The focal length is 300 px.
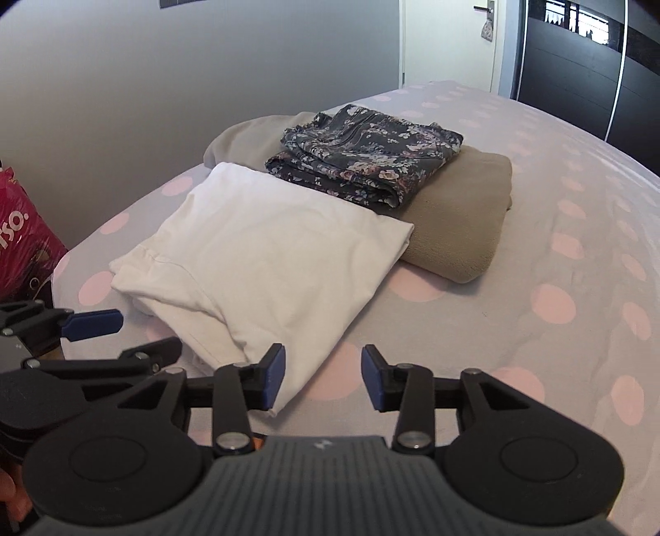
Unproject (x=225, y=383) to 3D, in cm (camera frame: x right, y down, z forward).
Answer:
(-2.8, 3.1, 8.3)

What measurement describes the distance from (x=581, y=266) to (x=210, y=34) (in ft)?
5.182

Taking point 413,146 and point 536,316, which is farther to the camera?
point 413,146

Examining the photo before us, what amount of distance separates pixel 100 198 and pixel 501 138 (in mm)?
1537

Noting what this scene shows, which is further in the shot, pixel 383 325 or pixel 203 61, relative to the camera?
pixel 203 61

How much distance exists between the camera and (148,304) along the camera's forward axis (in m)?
0.291

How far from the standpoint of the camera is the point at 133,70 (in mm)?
889

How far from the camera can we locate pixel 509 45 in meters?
1.395

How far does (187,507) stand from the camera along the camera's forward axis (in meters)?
0.036

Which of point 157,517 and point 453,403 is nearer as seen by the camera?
point 157,517

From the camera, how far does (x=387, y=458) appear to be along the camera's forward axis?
0.050 metres

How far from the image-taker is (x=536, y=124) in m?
0.797

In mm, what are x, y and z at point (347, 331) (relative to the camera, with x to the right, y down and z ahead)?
(24, 55, 309)

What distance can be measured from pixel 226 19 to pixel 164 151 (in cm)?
71.7

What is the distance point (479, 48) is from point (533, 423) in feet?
8.289

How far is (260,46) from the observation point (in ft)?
4.035

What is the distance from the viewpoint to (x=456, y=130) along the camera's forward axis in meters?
0.709
